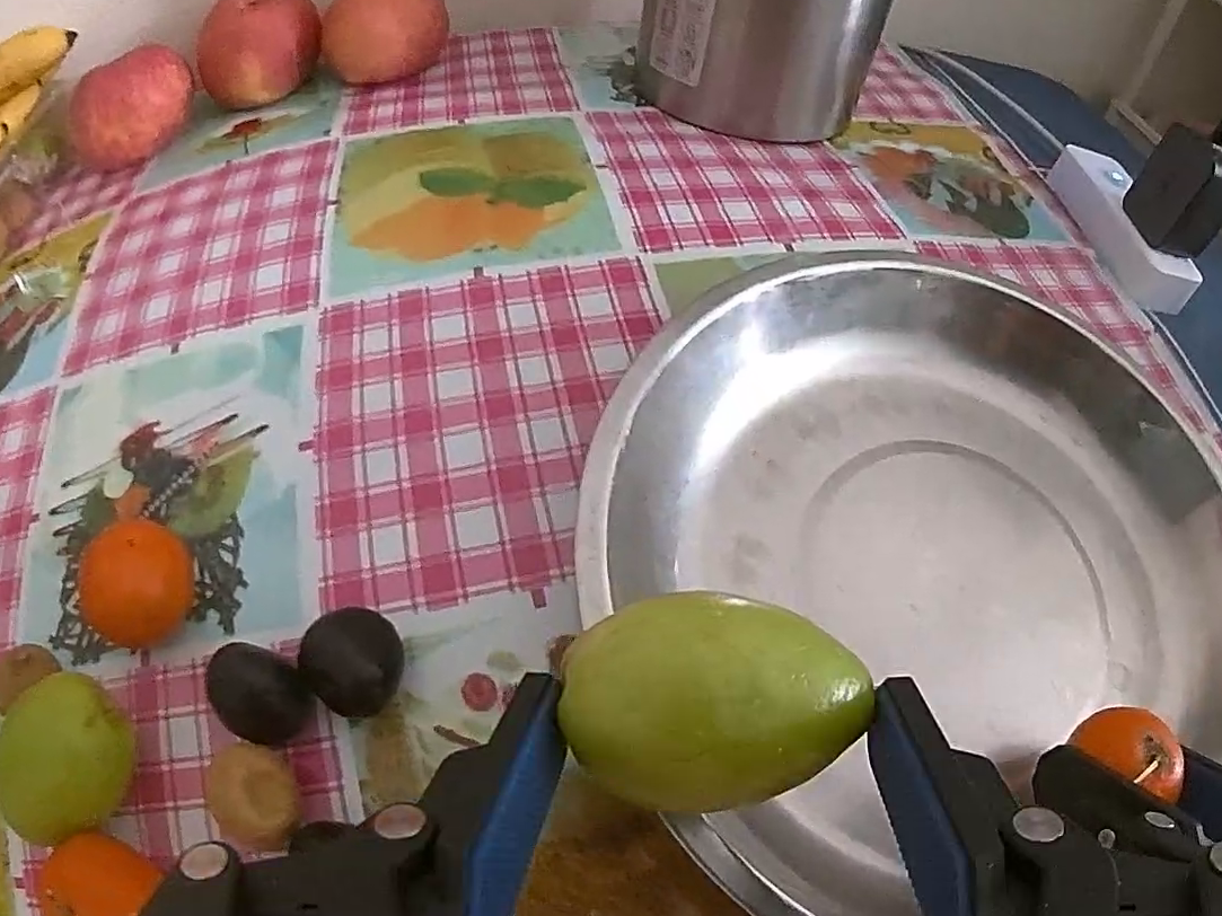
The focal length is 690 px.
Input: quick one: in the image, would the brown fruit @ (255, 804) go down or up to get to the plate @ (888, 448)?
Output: up
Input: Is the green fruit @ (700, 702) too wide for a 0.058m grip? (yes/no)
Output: no
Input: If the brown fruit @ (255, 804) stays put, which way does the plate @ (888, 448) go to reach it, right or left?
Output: left
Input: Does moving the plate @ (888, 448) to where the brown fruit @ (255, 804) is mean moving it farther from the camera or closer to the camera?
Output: closer
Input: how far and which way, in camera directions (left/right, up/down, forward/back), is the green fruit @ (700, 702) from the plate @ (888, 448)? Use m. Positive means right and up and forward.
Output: -0.062, -0.049, -0.125
